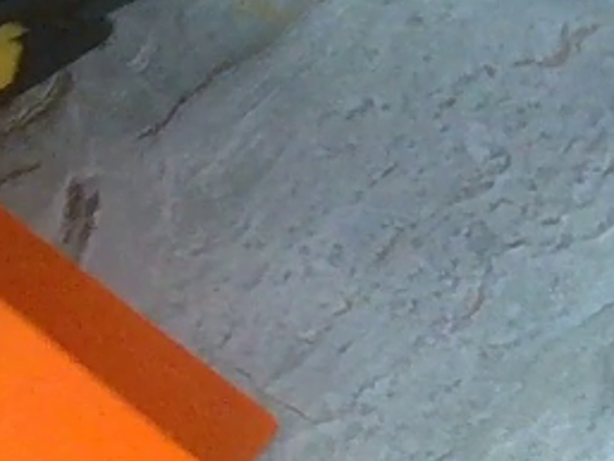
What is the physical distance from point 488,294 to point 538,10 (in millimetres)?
52

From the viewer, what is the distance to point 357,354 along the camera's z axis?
0.494 ft

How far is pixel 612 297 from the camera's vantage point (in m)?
0.156

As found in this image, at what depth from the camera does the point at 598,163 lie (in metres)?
0.163

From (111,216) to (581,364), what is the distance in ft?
0.261

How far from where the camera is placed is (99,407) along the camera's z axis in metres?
0.094

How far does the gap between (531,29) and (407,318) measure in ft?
0.184

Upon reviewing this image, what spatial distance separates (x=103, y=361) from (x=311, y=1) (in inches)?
3.39

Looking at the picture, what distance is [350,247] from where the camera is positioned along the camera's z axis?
0.512 feet

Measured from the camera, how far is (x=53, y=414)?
95 millimetres

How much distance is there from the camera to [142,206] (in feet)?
0.511

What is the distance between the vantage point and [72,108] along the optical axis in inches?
6.31

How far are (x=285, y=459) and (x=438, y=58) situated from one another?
0.073 meters

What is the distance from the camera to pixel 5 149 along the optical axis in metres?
0.157

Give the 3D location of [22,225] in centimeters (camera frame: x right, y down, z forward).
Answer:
(-4.6, -0.1, 15.0)

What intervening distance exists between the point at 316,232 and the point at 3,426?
7.2 cm

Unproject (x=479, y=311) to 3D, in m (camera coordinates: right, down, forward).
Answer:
(0.027, 0.013, 0.154)

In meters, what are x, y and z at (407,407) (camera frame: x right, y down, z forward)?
(0.016, 0.028, 0.148)
